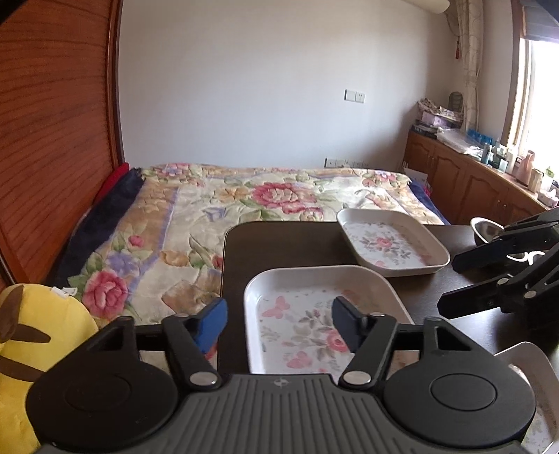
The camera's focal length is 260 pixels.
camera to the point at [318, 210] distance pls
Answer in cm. Around 102.6 centimeters.
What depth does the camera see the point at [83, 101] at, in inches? Around 23.1 inches.
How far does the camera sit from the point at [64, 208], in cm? Around 57.6 centimeters.
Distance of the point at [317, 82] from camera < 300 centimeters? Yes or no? Yes.
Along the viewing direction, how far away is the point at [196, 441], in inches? Around 1.5 inches.
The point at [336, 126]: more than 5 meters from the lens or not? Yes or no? No.
